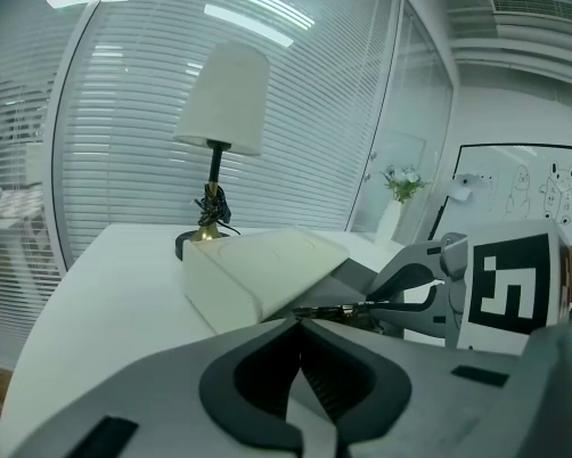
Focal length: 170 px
Guess how far the spot at pixel (x=293, y=242) is from the lens. I need it in millimeters. Reply in plain English.
It's 301 millimeters away.
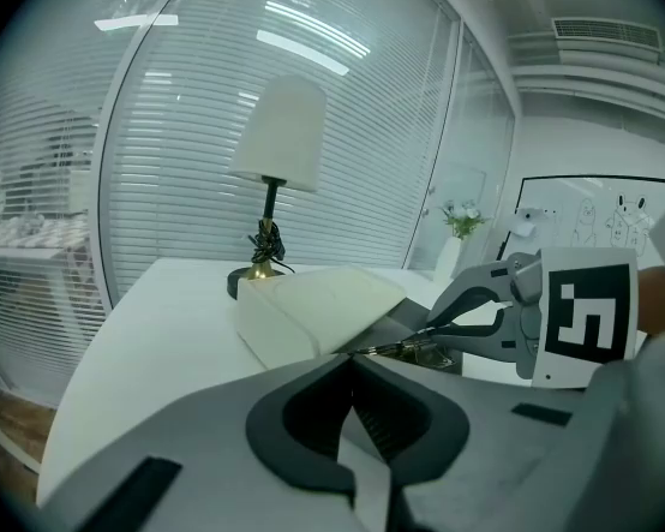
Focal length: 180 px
Guess how far the spot at pixel (x=504, y=207) is from the lens. I need it in millimeters. Reply in plain English.
It's 1120 millimeters away.
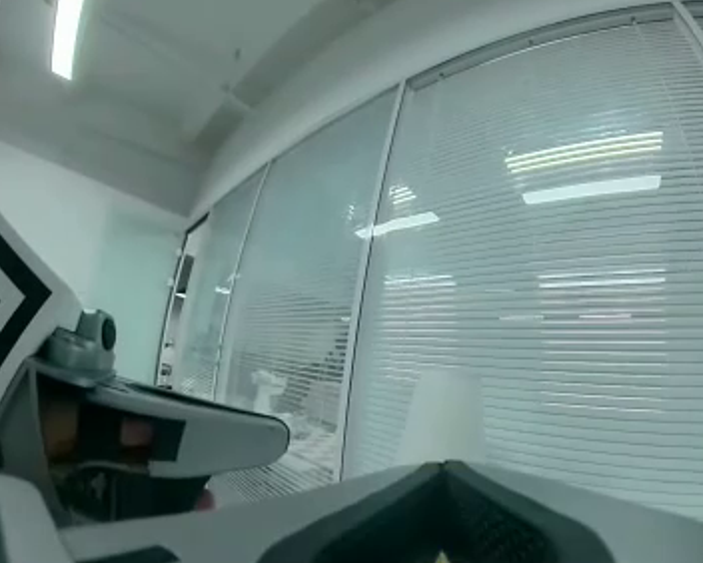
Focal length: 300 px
Guess how far the spot at pixel (x=222, y=480) is from the lens. I need it in millimeters. Reply in plain English.
It's 1379 millimeters away.
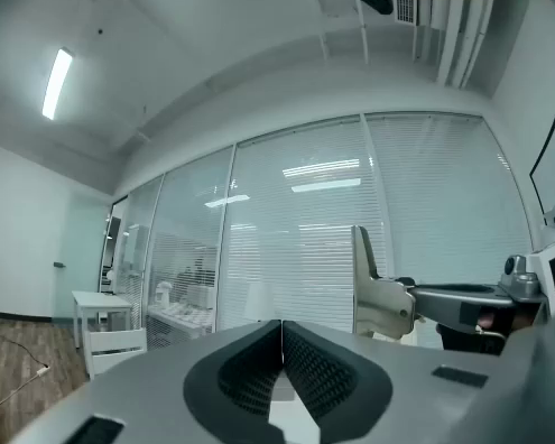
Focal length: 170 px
Guess how far the spot at pixel (x=256, y=91) is from the lens. I need it in millimeters. Reply in plain English.
It's 1678 millimeters away.
